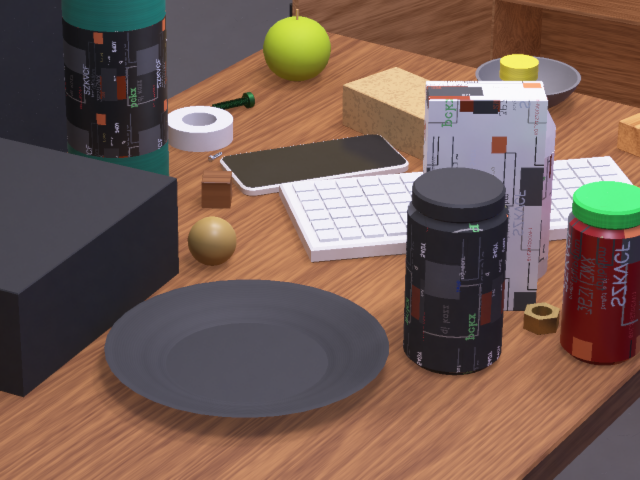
closest to cam between the cube at pixel (216, 189) and the jar at pixel (602, 274)? -> The jar.
What's the depth of the plate at pixel (246, 348) in this frame? Answer in m. No need to be exact. -> 1.7m.
Which has more distance from the camera: the spot at (478, 48) or the spot at (597, 227)? -> The spot at (478, 48).
i need the depth for the spot at (583, 224)
Answer in m. No need to be exact. -> 1.6m.
